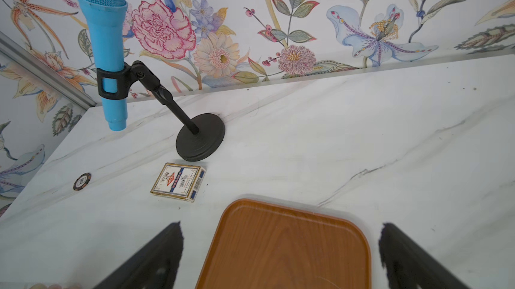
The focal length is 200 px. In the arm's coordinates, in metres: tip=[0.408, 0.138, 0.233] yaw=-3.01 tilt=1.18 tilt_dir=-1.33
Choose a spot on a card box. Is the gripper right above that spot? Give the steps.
Card box: at (178, 182)
Where the gripper would land: (324, 281)
Gap right in the picture: about -0.253 m
Gap up in the picture: about 0.142 m
Picture right, in the arm's axes = (cos(yaw), sin(yaw)) = (cos(-3.01), sin(-3.01)) = (-0.991, -0.131)
Picture up, in the arm's axes = (-sin(yaw), cos(yaw)) = (0.131, -0.991)
Move = gap right * picture right + gap up * picture up = -0.253 * (-0.991, -0.131) + 0.142 * (0.131, -0.991) = (0.269, -0.108) m
Goal = tip + move = (0.408, 0.138) + (0.269, -0.108) = (0.677, 0.030) m
Distance to move = sqrt(0.269^2 + (-0.108)^2) = 0.290 m
Lined up (within 0.02 m)? 0.290 >= 0.02, so no
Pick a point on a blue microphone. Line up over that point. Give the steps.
Blue microphone: at (102, 39)
Where the gripper would land: (324, 281)
Gap right in the picture: about -0.234 m
Gap up in the picture: about 0.223 m
Picture right, in the arm's axes = (cos(yaw), sin(yaw)) = (cos(-3.01), sin(-3.01)) = (-0.991, -0.131)
Picture up, in the arm's axes = (-sin(yaw), cos(yaw)) = (0.131, -0.991)
Move = gap right * picture right + gap up * picture up = -0.234 * (-0.991, -0.131) + 0.223 * (0.131, -0.991) = (0.261, -0.190) m
Goal = tip + move = (0.408, 0.138) + (0.261, -0.190) = (0.669, -0.052) m
Distance to move = sqrt(0.261^2 + (-0.190)^2) = 0.323 m
Lined up before moving (within 0.02 m)? 0.323 >= 0.02, so no
